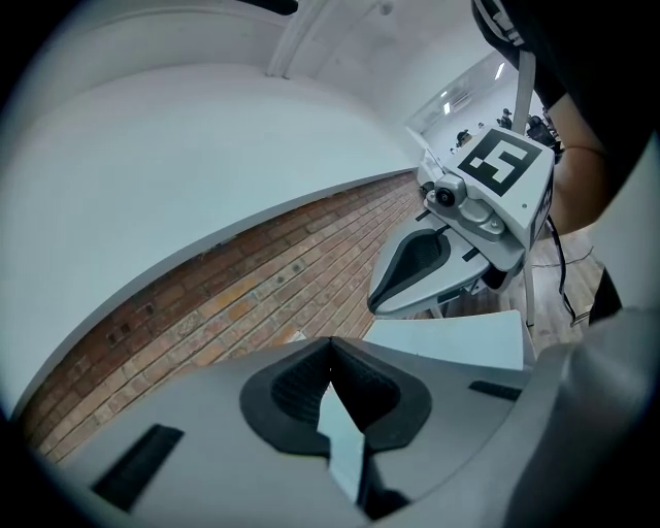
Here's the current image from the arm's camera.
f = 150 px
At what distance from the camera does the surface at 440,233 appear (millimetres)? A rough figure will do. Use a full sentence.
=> The camera's distance to the surface at 440,233 comes out to 122 mm.
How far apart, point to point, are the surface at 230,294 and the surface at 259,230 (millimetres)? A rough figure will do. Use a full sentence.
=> Between the surface at 230,294 and the surface at 259,230, the distance is 291 mm.
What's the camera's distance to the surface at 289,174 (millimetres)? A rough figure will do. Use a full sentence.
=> From where the picture was taken, the surface at 289,174 is about 619 mm away.
